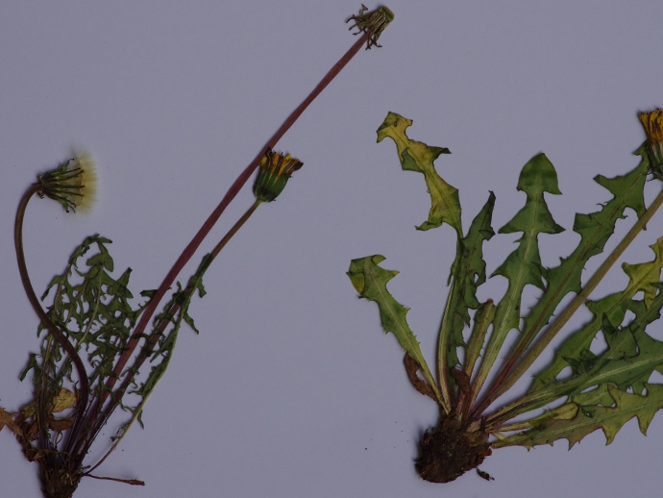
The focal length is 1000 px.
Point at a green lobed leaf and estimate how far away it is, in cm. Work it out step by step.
Pixel: (523, 253)
Edge pixels: (477, 389), (546, 157)
Size in the image = √((546 − 477)² + (389 − 157)²) = 242 px
Physical size ≈ 6.7 cm
Distance from the camera = focal length × physical size / size in the image = 1000 × 6.7 / 242 = 27.7 cm
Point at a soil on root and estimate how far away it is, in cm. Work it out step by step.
Pixel: (451, 451)
Edge pixels: (416, 467), (487, 435)
Size in the image = √((487 − 416)² + (467 − 435)²) = 78 px
Physical size ≈ 2.2 cm
Distance from the camera = focal length × physical size / size in the image = 1000 × 2.2 / 78 = 28.2 cm
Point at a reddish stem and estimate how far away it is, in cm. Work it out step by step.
Pixel: (216, 213)
Edge pixels: (92, 415), (363, 32)
Size in the image = √((363 − 92)² + (415 − 32)²) = 469 px
Physical size ≈ 12.2 cm
Distance from the camera = focal length × physical size / size in the image = 1000 × 12.2 / 469 = 26.0 cm
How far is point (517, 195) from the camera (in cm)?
28.4
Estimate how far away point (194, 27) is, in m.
0.263
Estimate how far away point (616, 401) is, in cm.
28.2
